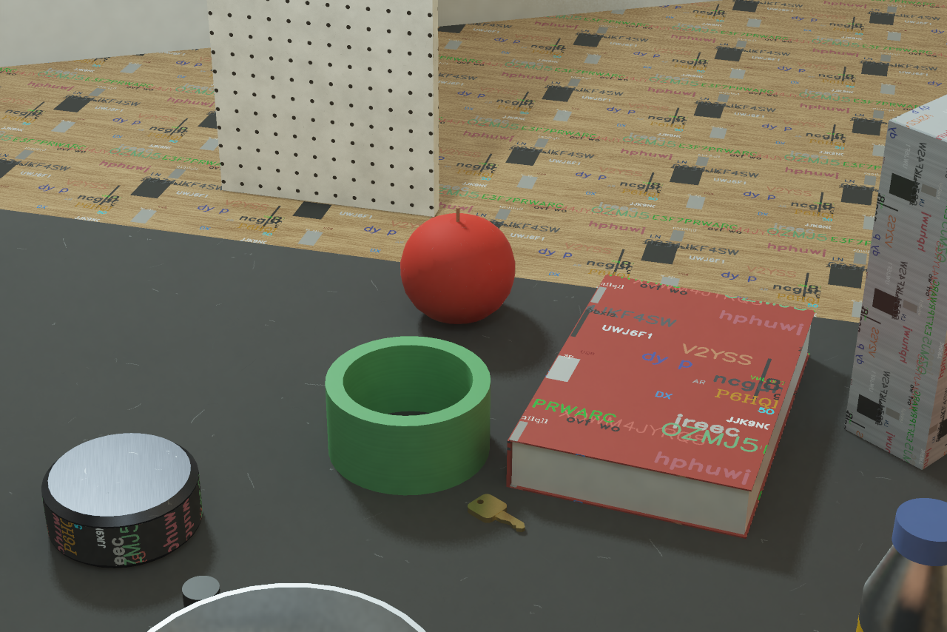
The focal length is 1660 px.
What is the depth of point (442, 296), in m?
1.075
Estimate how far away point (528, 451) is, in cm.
94.2
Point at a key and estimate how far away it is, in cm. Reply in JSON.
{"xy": [493, 511], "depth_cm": 93.1}
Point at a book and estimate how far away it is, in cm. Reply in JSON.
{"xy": [664, 405], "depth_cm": 97.1}
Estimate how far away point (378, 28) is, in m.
3.034
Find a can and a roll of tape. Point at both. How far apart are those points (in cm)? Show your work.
Can: pixel (122, 500), depth: about 88.6 cm
Roll of tape: pixel (408, 440), depth: about 93.0 cm
Offset across the image: about 15.4 cm
Depth offset = 93.0 - 88.6 = 4.4 cm
Straight-line distance = sqrt(offset across the image^2 + depth offset^2) = sqrt(15.4^2 + 4.4^2) = 16.0 cm
